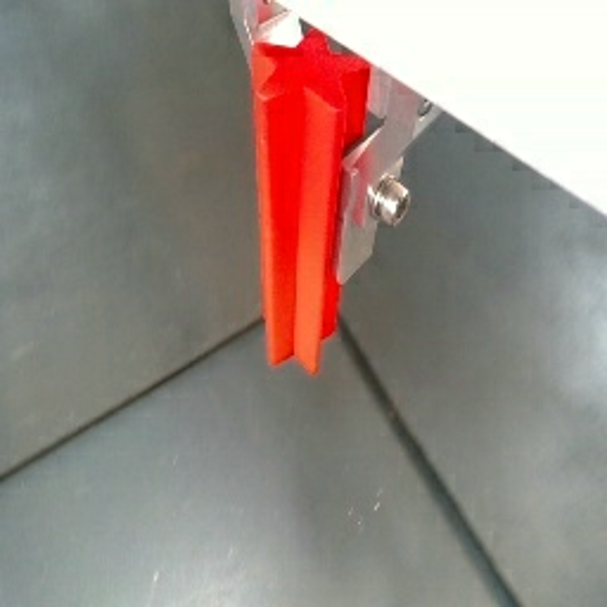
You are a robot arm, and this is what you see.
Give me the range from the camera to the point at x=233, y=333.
0.286 meters
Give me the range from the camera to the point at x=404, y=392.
0.259 meters
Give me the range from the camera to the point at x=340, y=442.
0.261 meters
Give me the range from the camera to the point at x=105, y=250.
0.242 meters
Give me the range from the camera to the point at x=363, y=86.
0.113 meters
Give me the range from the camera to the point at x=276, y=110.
0.108 meters
